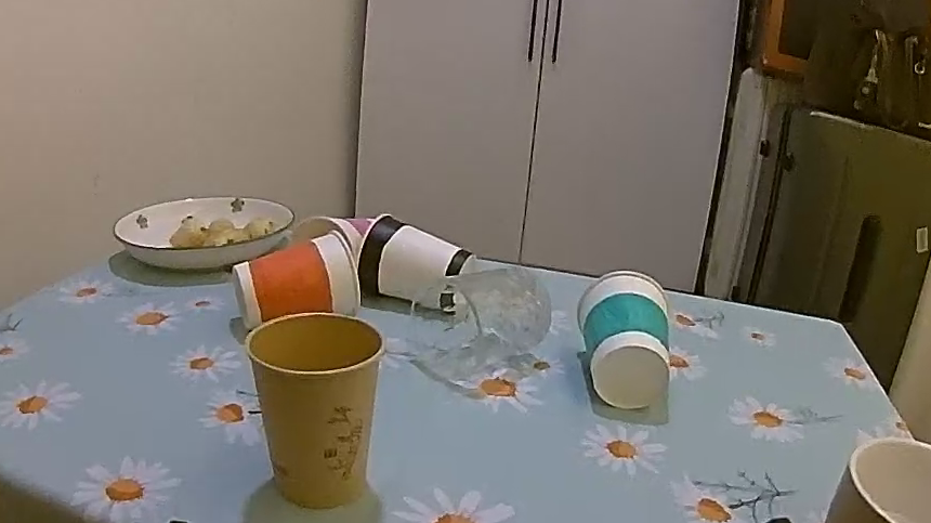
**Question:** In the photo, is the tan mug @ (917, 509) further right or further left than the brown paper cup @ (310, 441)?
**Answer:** Right.

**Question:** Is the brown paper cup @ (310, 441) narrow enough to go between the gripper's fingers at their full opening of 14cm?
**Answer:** Yep.

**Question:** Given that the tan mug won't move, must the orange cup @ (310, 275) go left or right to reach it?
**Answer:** Right.

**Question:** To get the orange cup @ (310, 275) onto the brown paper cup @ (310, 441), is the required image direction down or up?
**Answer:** Down.

